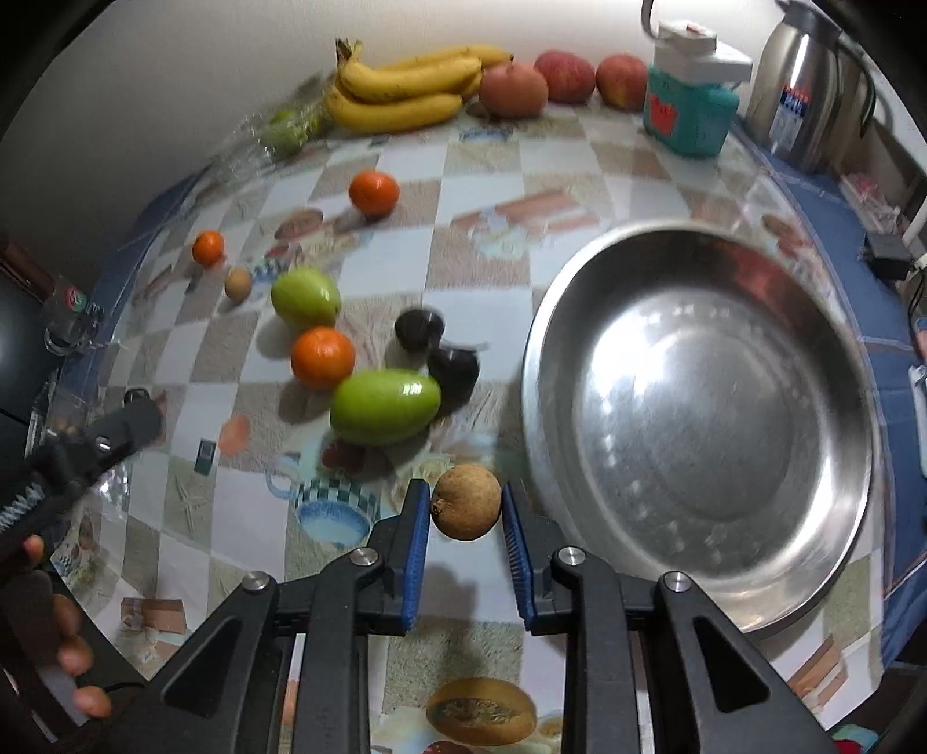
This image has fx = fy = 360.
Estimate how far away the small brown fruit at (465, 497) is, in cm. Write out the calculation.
Real size ≈ 2.7 cm
Endpoints: (465, 464), (465, 540)
Size in the image = 540 − 464 = 76 px
Distance from the camera = focal length × real size ÷ size in the image = 360 × 2.7 ÷ 76 = 12.8 cm
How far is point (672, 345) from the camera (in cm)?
17.8
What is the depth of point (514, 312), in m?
0.201
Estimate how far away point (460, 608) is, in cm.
15.0
